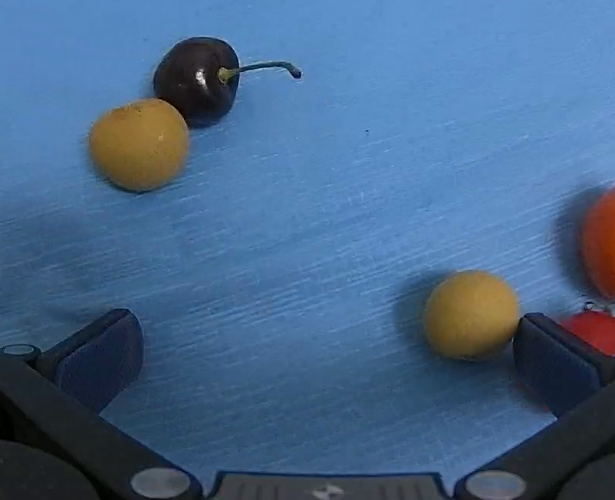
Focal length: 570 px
**Question:** Check whether the distance from the camera to the spot at pixel x=432, y=4 exceeds 4.6 inches.
a) Yes
b) No
**Answer:** a) Yes

**Question:** The spot at pixel x=52, y=11 vs the spot at pixel x=295, y=312: is the first one nearer the camera?
a) Yes
b) No
**Answer:** b) No

**Question:** Compute the norm of the vector from the spot at pixel x=257, y=389 to the spot at pixel x=295, y=312.
a) 0.9 inches
b) 0.4 inches
**Answer:** a) 0.9 inches

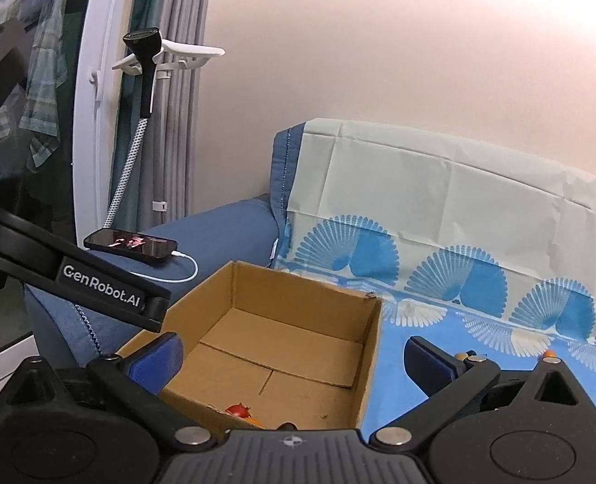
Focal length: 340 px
**Question:** Check whether the distance from the camera to the spot at pixel x=406, y=252 exceeds 80 inches.
a) No
b) Yes
**Answer:** a) No

**Question:** The spot at pixel x=242, y=21 vs the spot at pixel x=435, y=299: is the first one nearer the camera?
a) No
b) Yes
**Answer:** a) No

**Question:** Compute the norm of the vector from the spot at pixel x=253, y=287 to the spot at pixel x=150, y=371.
a) 11.1 inches
b) 21.3 inches
**Answer:** b) 21.3 inches

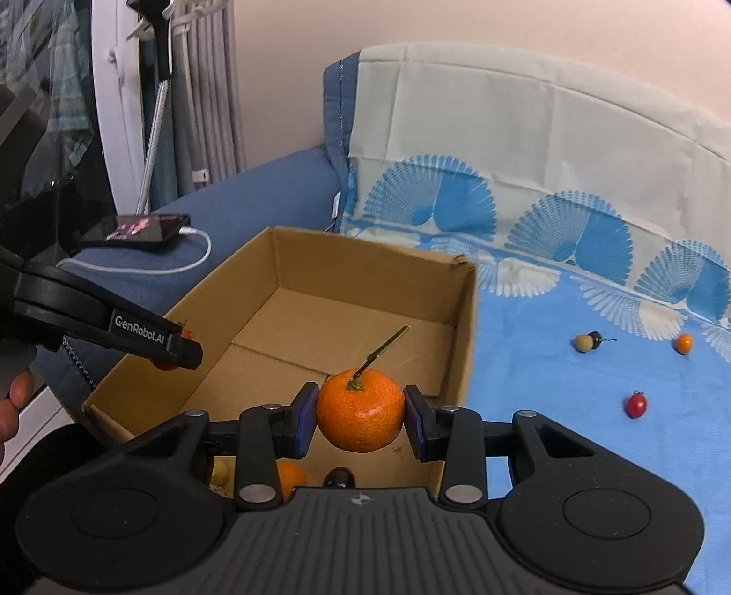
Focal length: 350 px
**Question:** Check whether the distance from the camera to the spot at pixel x=251, y=210 exceeds 30 inches.
a) No
b) Yes
**Answer:** a) No

**Question:** The spot at pixel x=463, y=399 vs the spot at pixel x=479, y=121: is the first one nearer the camera?
a) No
b) Yes
**Answer:** b) Yes

**Question:** Compute the norm of the vector from the spot at pixel x=463, y=399 to the spot at pixel x=251, y=210.
a) 26.9 inches
b) 16.4 inches
**Answer:** b) 16.4 inches

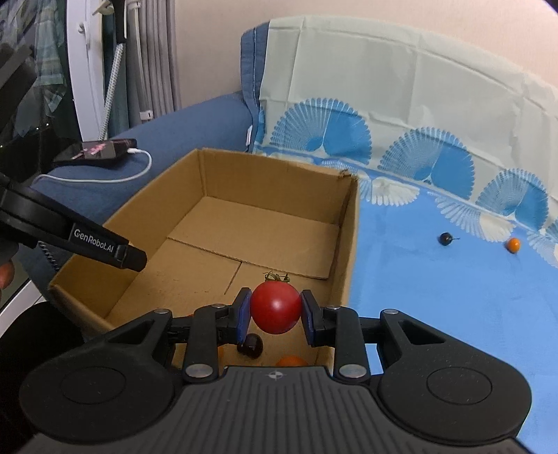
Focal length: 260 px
**Question:** Check whether the distance from the camera to the spot at pixel x=108, y=173 exceeds 8 inches.
a) No
b) Yes
**Answer:** b) Yes

**Question:** The spot at pixel x=296, y=155 vs the spot at pixel x=269, y=289: is the first one nearer the camera?
a) Yes
b) No
**Answer:** b) No

**Question:** Compute the norm of the vector from the spot at pixel x=296, y=155 to the spot at pixel x=108, y=173.
a) 42.4 inches
b) 19.3 inches
**Answer:** b) 19.3 inches

